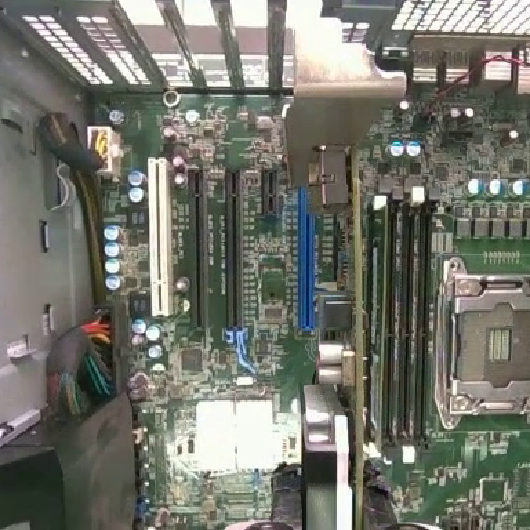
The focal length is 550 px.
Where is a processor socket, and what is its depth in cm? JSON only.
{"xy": [498, 323], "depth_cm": 32.2}
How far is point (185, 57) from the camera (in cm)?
25.3
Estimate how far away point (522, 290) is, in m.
0.320
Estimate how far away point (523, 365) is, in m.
0.326
